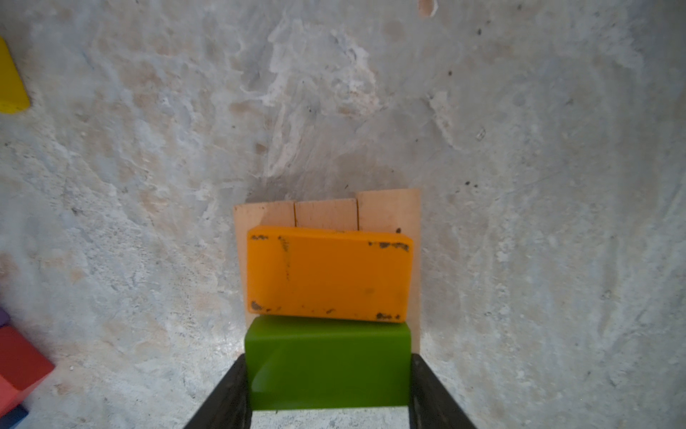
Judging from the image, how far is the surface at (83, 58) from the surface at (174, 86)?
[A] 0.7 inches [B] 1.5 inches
B
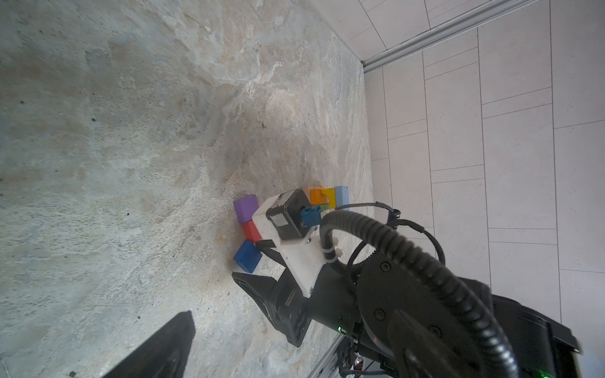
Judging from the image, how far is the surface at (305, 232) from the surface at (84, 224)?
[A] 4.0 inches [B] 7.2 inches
B
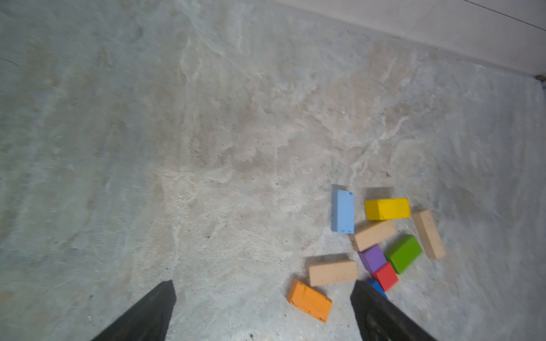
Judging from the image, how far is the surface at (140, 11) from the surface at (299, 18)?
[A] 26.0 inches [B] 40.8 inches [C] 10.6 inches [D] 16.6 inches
C
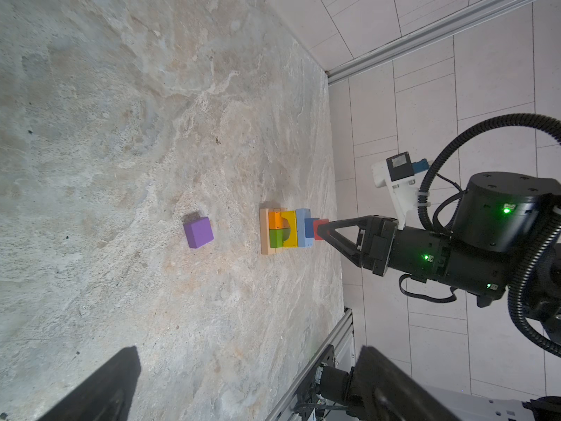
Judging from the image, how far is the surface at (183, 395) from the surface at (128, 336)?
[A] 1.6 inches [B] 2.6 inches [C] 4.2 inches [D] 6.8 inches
C
